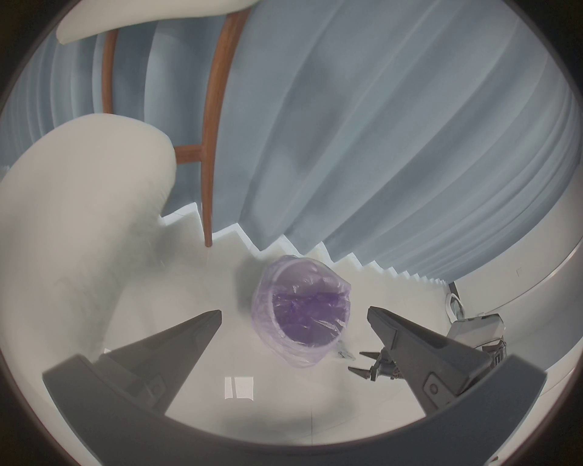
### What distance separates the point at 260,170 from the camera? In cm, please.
41.9 centimeters.

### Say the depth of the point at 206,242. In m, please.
0.512 meters.

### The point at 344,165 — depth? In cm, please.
39.5 centimeters.

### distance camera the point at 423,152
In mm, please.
350 millimeters.

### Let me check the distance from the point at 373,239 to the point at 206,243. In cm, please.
62.4 centimeters.

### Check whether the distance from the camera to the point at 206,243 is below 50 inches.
Yes.

